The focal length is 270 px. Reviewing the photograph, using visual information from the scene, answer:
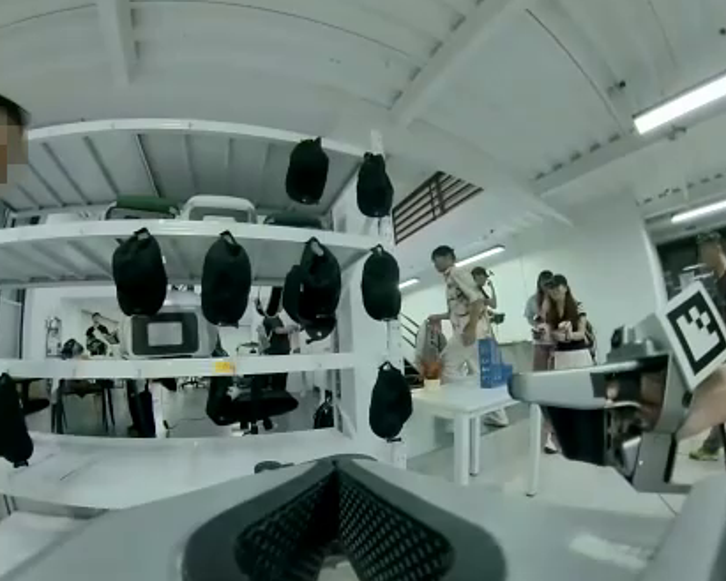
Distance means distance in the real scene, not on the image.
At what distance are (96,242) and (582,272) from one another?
5.029 meters

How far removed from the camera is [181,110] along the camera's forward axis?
1.422 m

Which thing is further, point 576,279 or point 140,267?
point 576,279

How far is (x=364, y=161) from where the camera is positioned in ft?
3.420

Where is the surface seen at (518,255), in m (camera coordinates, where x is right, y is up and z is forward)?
(2.710, 0.666, 4.428)

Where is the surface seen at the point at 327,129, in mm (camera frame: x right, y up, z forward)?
(-235, 1179, 1828)

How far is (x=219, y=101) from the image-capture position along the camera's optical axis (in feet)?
4.928

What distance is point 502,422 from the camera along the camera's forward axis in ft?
8.900

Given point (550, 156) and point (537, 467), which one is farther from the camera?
point (550, 156)

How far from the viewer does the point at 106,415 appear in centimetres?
191.1

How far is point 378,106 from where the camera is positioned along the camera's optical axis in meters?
2.024

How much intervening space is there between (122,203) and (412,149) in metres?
2.073

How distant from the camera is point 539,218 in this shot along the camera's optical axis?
157.65 inches

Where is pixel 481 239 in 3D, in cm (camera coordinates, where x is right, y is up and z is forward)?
(218.3, 97.6, 482.4)

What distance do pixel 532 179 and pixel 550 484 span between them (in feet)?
10.583

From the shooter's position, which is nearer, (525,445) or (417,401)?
(417,401)

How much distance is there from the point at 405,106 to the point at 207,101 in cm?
139.8

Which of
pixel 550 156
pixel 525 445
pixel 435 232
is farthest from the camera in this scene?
pixel 435 232

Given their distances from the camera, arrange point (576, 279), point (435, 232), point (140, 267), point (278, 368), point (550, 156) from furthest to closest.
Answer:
point (435, 232), point (576, 279), point (550, 156), point (278, 368), point (140, 267)

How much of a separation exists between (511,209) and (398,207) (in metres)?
2.246

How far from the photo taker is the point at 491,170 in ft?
8.693

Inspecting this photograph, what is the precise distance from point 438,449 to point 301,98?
118.21 inches

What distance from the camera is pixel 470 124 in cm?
222.1
